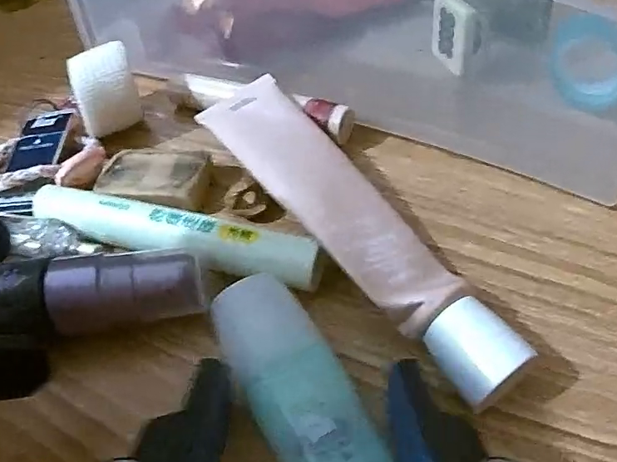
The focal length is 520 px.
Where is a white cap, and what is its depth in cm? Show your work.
Location: (477, 351)
Edge pixels: (447, 378), (504, 321)
Apparent span = √((504 − 447)² + (378 − 321)²) = 81 px
Physical span ≈ 1.9 cm
Depth = focal length × physical span / apparent span = 520 × 1.9 / 81 = 12.2 cm
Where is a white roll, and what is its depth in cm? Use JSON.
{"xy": [98, 74], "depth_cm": 18.5}
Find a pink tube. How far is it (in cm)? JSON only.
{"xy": [260, 126], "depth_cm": 17.6}
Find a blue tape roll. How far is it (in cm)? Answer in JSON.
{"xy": [597, 96], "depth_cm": 13.4}
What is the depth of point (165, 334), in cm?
14.5
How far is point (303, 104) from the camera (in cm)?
18.9
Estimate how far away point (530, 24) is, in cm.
12.9
